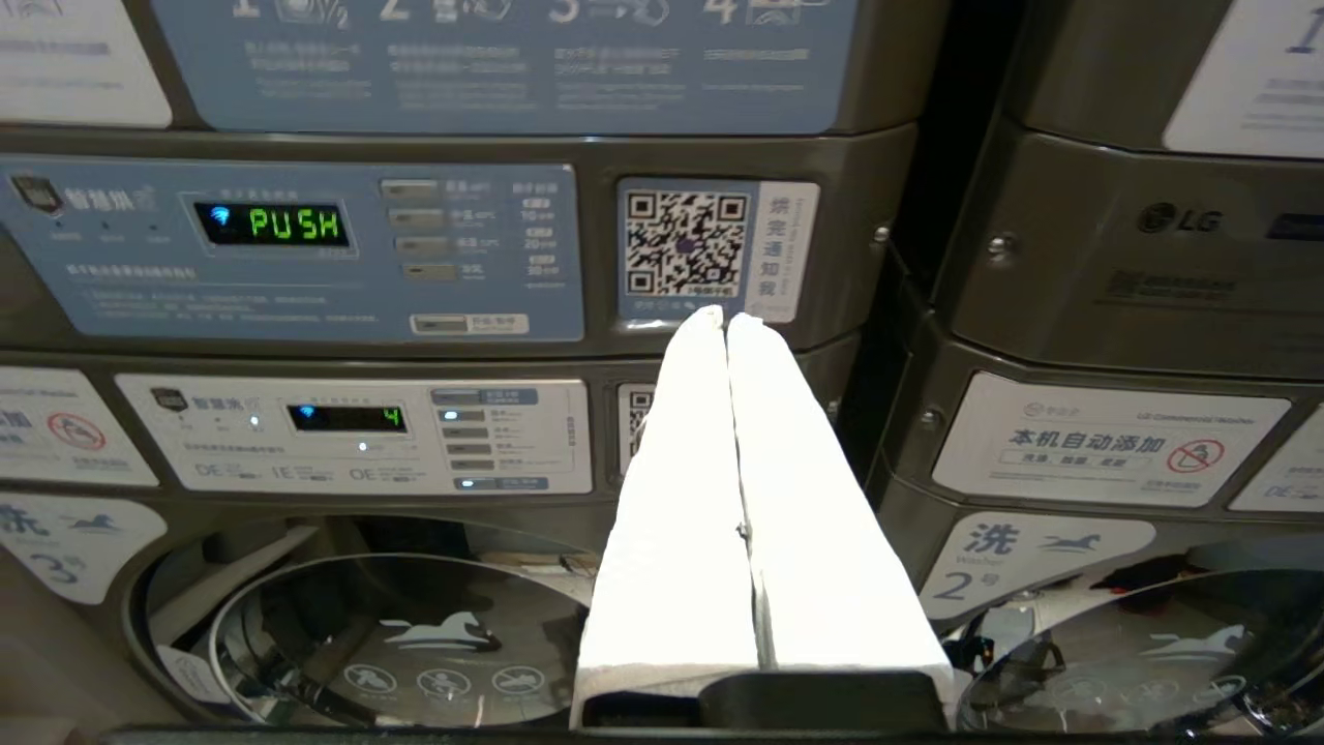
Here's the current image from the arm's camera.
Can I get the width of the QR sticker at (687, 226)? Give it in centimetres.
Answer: 6.2 centimetres
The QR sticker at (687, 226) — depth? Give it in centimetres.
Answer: 34.4 centimetres
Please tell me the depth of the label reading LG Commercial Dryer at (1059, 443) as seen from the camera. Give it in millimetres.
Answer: 446 millimetres
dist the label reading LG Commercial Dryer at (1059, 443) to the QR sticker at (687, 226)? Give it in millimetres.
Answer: 297 millimetres
